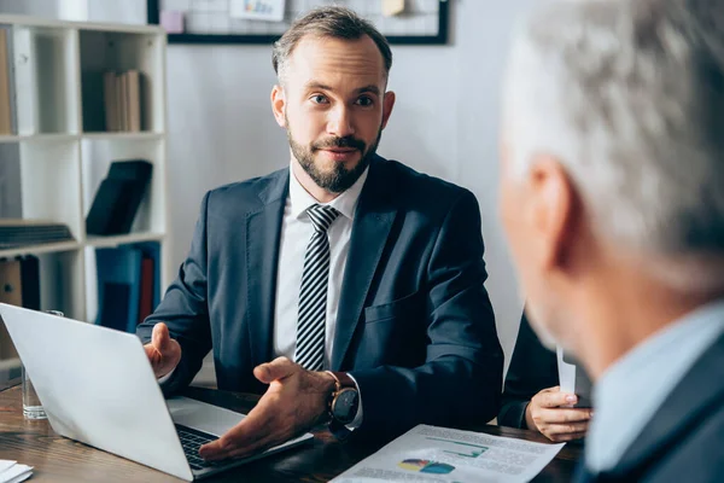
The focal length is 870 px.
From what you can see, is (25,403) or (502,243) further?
(502,243)

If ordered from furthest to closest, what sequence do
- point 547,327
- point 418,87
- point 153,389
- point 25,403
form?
point 418,87 > point 25,403 > point 153,389 > point 547,327

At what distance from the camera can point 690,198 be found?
1.79 feet

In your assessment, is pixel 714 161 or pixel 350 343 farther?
pixel 350 343

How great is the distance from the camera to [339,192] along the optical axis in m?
1.85

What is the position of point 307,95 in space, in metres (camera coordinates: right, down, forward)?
(-0.12, -0.31, 1.85)

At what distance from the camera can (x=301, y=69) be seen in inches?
73.6

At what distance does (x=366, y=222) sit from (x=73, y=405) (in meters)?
0.73

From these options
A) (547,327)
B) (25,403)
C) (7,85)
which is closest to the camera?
(547,327)

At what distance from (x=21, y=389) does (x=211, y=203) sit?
22.6 inches

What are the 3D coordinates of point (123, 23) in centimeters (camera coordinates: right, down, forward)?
(-94, -86, 342)

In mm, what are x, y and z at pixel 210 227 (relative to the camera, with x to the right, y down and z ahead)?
(-338, -31, 1945)

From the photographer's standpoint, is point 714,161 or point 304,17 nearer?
point 714,161

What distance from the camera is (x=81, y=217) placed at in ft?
10.0

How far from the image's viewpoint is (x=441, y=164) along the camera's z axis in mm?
3438

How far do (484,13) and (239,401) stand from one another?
224 centimetres

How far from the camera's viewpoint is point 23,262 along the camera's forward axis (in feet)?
9.80

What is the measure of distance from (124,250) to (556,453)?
236 cm

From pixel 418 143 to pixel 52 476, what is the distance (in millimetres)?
2439

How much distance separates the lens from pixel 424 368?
1526 millimetres

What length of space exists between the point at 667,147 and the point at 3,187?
327 cm

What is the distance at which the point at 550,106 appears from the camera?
582 millimetres

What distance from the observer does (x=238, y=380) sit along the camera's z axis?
1.82m
